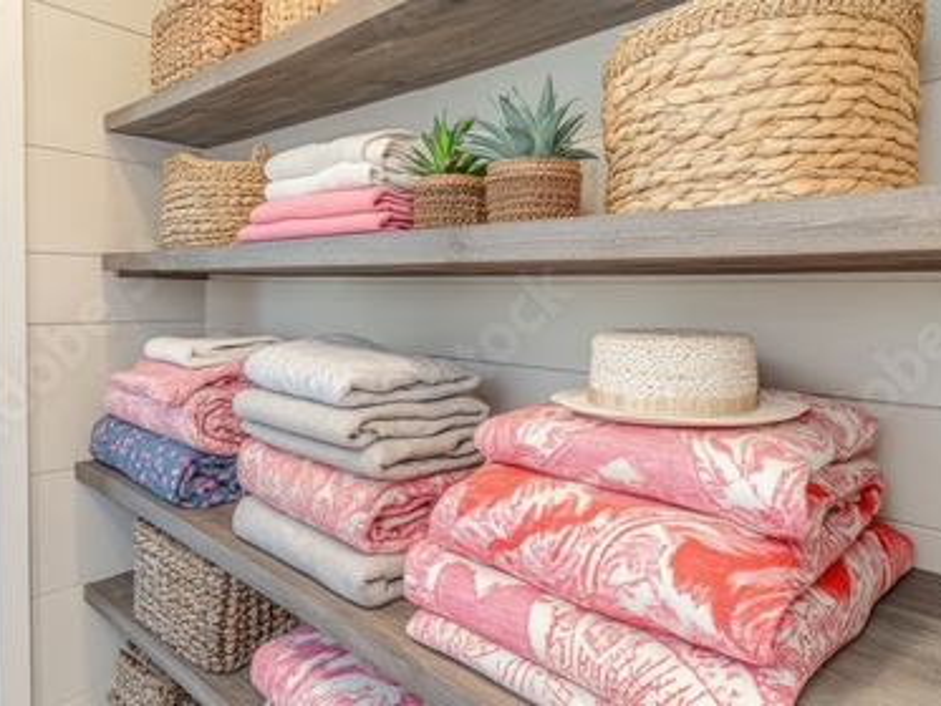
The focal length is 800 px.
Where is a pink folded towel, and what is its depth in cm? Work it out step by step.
Pixel: (324, 225)
Endpoints: (238, 235), (409, 220)
Span in the image = √((409 − 238)² + (235 − 220)²) = 172 px
True span ≈ 23.3 cm
Depth = focal length × true span / span in the image = 800 × 23.3 / 172 = 108.4 cm
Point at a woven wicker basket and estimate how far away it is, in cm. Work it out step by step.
Pixel: (200, 603)
Endpoints: (134, 555), (256, 646)
Span in the image = √((256 − 134)² + (646 − 555)²) = 152 px
True span ≈ 24.9 cm
Depth = focal length × true span / span in the image = 800 × 24.9 / 152 = 131.1 cm
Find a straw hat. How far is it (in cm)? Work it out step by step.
Pixel: (677, 379)
Endpoints: (556, 394), (806, 407)
Span in the image = √((806 − 556)² + (407 − 394)²) = 250 px
True span ≈ 25.0 cm
Depth = focal length × true span / span in the image = 800 × 25.0 / 250 = 80.0 cm
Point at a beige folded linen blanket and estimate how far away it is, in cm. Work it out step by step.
Pixel: (359, 417)
Endpoints: (235, 412), (483, 419)
Span in the image = √((483 − 235)² + (419 − 412)²) = 248 px
True span ≈ 32.9 cm
Depth = focal length × true span / span in the image = 800 × 32.9 / 248 = 106.1 cm
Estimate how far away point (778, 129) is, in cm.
69.5
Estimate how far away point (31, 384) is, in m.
1.529
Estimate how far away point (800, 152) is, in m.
0.690
